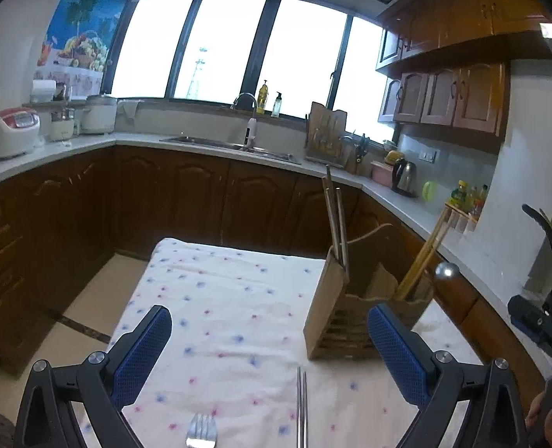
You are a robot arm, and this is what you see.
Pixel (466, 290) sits 458 millimeters from the camera.
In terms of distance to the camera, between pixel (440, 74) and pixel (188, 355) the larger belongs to pixel (440, 74).
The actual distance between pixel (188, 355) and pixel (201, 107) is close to 1688 millimeters.
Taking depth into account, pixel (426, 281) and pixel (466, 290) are 349 millimeters apart.
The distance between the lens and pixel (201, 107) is 1546 millimeters.
